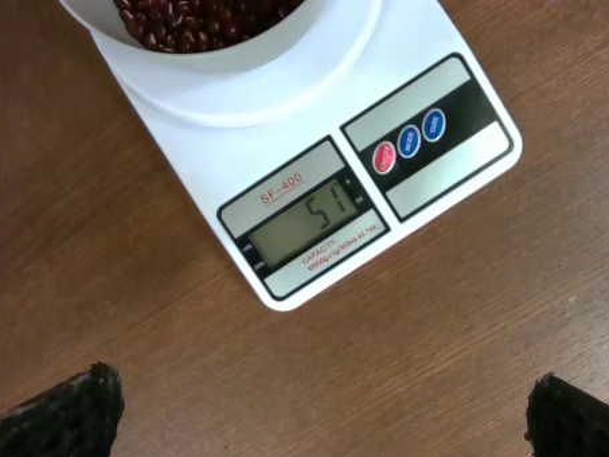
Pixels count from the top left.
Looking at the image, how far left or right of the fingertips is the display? 0.4 centimetres left.
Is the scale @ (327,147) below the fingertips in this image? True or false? False.
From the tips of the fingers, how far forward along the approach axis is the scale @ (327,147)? 13.9 centimetres.
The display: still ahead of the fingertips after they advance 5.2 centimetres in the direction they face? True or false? True.
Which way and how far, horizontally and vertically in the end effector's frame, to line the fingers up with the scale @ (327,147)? 0.2 centimetres left, 2.1 centimetres up.
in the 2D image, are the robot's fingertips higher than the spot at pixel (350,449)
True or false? True.
